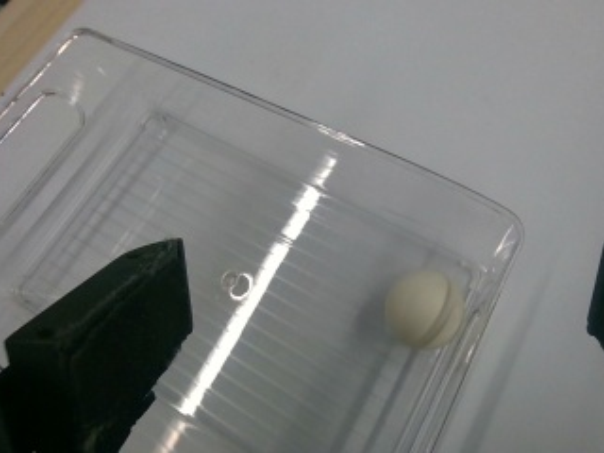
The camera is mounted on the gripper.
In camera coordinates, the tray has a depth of 11.3 inches.
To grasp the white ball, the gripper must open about 1.5 inches.
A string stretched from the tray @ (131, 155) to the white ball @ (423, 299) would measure 9.0 inches.
